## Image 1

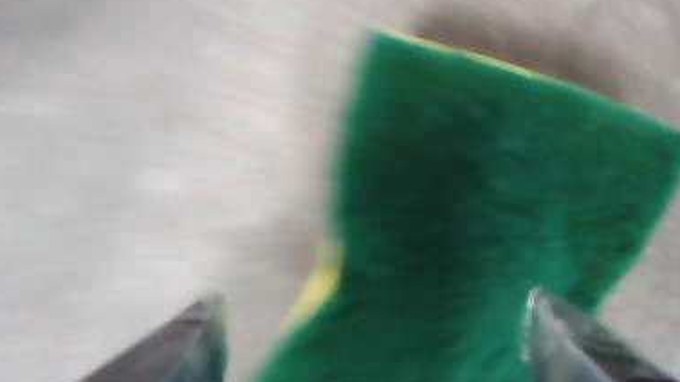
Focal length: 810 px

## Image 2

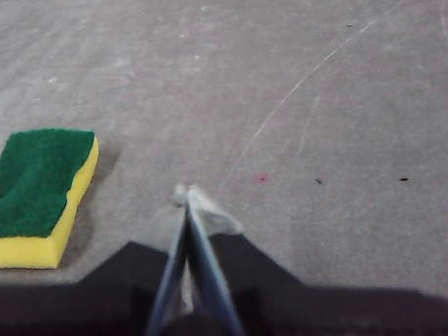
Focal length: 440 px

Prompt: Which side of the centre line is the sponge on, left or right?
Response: Left

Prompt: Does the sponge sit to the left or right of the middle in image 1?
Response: Right

